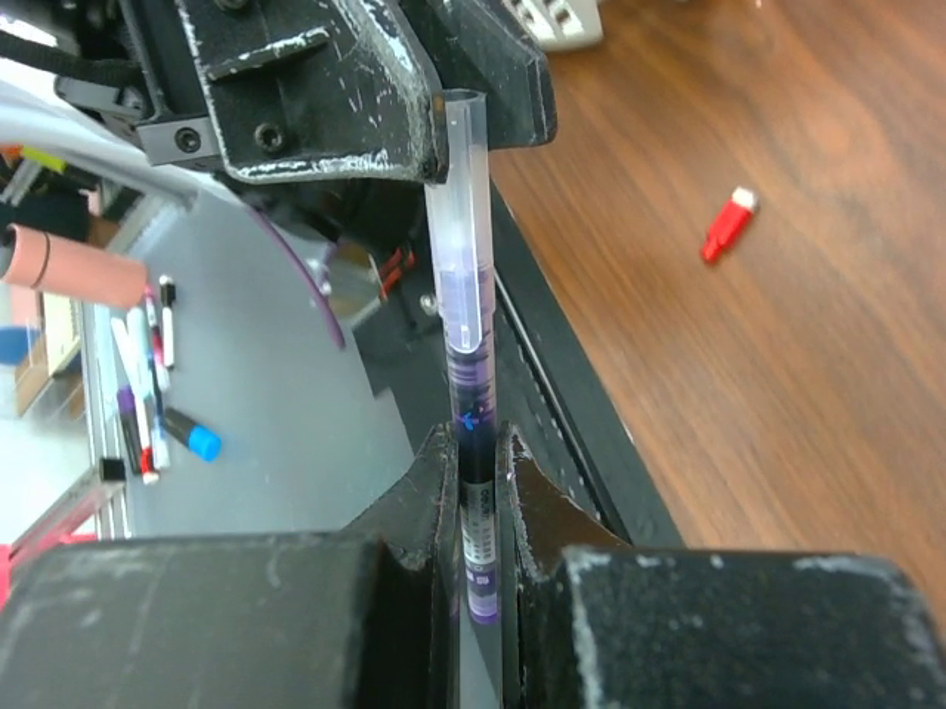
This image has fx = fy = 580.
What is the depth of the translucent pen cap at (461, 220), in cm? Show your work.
Physical size ≈ 1.1 cm
Opposite edges: (428, 222), (489, 220)
Size in pixels = √((489 - 428)² + (222 - 220)²) = 61 px
Depth = focal length · physical size / size in pixels = 580 · 1.1 / 61 = 10.5 cm
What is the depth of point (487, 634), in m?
0.360
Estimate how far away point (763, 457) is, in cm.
29.6
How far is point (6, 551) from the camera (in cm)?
74.5
